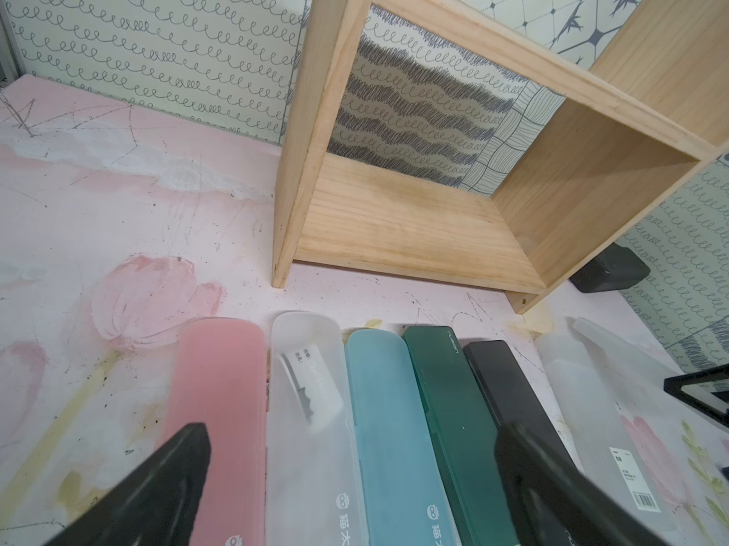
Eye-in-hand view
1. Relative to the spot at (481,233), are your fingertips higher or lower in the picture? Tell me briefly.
In the picture, the fingertips appear lower than the spot at (481,233).
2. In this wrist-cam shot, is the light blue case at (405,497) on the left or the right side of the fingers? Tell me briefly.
Right, that's it.
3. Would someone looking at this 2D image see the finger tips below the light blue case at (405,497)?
No.
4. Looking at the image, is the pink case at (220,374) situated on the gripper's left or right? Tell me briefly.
Left.
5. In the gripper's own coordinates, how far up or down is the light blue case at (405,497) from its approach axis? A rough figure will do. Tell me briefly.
19 cm down.
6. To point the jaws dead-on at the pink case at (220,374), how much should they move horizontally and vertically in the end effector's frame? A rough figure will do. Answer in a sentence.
The alignment correction needed for the pink case at (220,374) in the gripper's frame is 11 cm to the left and 11 cm down.
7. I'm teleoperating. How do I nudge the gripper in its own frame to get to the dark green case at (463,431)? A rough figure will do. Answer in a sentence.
In the gripper's own frame, the offset from the fingertips to the dark green case at (463,431) is 11 cm to the right, 19 cm down and 14 cm forward.
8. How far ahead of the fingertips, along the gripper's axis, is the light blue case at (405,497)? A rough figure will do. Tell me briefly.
Roughly 8 cm.
